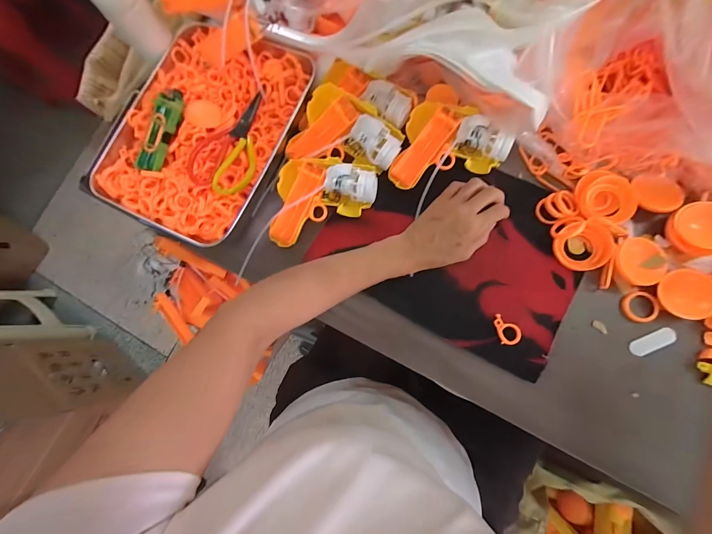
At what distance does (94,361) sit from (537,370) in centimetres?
138.2

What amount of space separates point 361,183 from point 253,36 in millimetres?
252

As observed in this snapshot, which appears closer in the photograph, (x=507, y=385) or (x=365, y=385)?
(x=507, y=385)

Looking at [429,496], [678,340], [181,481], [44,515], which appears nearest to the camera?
[44,515]

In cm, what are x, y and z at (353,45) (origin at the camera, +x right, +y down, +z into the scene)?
(-0.3, -26.6, 37.1)

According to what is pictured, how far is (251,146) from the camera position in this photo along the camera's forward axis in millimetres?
441

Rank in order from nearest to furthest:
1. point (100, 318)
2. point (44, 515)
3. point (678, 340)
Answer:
point (44, 515) < point (678, 340) < point (100, 318)

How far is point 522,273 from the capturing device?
386mm

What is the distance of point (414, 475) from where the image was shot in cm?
27.5

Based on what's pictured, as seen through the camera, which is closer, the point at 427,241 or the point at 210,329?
the point at 210,329

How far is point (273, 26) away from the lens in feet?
1.330

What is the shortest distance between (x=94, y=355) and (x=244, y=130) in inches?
45.66

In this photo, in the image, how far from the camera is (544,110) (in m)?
0.354

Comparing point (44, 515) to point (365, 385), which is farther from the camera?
point (365, 385)

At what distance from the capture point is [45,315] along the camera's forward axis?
3.661 feet

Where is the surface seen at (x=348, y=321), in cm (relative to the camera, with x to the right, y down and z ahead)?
(-0.8, 6.6, 38.0)

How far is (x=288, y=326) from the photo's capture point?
32.4 centimetres

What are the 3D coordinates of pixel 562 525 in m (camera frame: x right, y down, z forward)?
(0.442, 0.551, 0.656)

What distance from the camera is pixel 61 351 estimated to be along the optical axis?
40.07 inches

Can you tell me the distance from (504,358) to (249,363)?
0.942ft

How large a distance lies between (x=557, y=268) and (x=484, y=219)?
115 millimetres

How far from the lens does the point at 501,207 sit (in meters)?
0.374

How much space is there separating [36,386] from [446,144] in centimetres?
116.1
